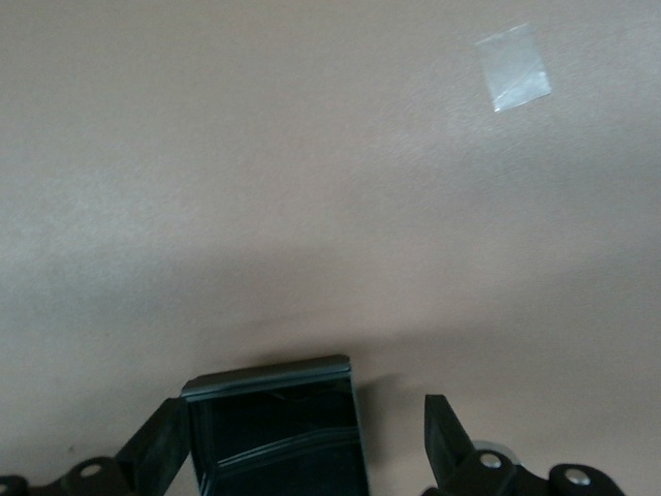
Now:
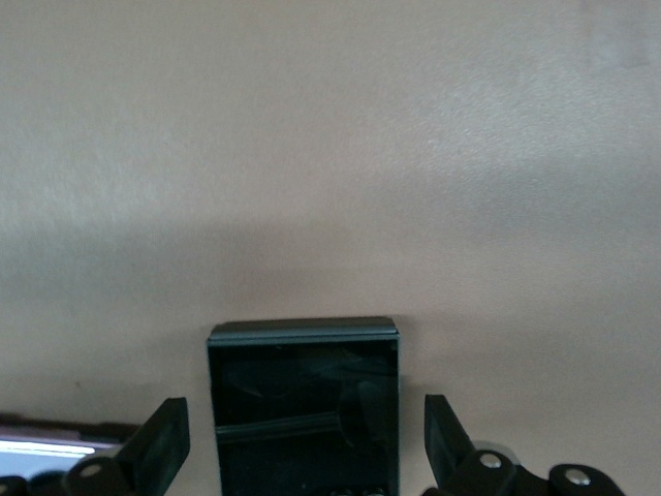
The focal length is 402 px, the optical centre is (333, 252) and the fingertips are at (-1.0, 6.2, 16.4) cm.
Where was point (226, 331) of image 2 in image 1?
[199, 385]
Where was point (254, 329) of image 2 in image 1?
[223, 381]
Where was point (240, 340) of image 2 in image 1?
[209, 394]
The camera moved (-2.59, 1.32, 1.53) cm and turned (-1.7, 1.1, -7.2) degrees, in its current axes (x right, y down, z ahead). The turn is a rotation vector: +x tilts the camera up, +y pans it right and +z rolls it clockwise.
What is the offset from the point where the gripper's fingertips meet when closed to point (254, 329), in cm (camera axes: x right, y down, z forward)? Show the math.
Same point in image 1: (223, 381)
Lens distortion: small
Corrected for the turn = (223, 381) rotated by (1.7, -1.1, 7.2) degrees = (201, 354)
Parallax in x = 201 - 254 = -53 px
Pixels from centre = 201 - 333 = -132 px
Depth = (focal length · move right - pixels from centre · move ahead) / parallax = (402 · (-2.59) - (-132) · 1.53) / (-53) = (-1041.18 - (-201.96)) / (-53) = -839.22 / (-53) = 15.8 cm
Right of the camera = (x - centre x) · depth / focal length = (254 - 333) · 15.8 / 402 = -3.1 cm
Down from the camera = (y - centre y) · depth / focal length = (329 - 252) · 15.8 / 402 = 3.0 cm
From the fingertips = (right, down, depth) - fingertips = (-3.1, 3.0, 15.8) - (-1.0, 6.2, 16.4) = (-2.1, -3.2, -0.6) cm
Would closing now pinch that exact spot? no
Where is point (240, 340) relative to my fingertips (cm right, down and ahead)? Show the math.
Same point in image 1: (209, 394)
Lens distortion: small
Corrected for the turn = (209, 394) rotated by (1.7, -1.1, 7.2) degrees = (186, 365)
Parallax in x = 186 - 240 = -54 px
Pixels from centre = 186 - 333 = -147 px
Depth = (focal length · move right - pixels from centre · move ahead) / parallax = (402 · (-2.59) - (-147) · 1.53) / (-54) = (-1041.18 - (-224.91)) / (-54) = -816.27 / (-54) = 15.1 cm
Right of the camera = (x - centre x) · depth / focal length = (240 - 333) · 15.1 / 402 = -3.5 cm
Down from the camera = (y - centre y) · depth / focal length = (340 - 252) · 15.1 / 402 = 3.3 cm
From the fingertips = (right, down, depth) - fingertips = (-3.5, 3.3, 15.1) - (-1.0, 6.2, 16.4) = (-2.5, -2.9, -1.3) cm
Would closing now pinch that exact spot? no
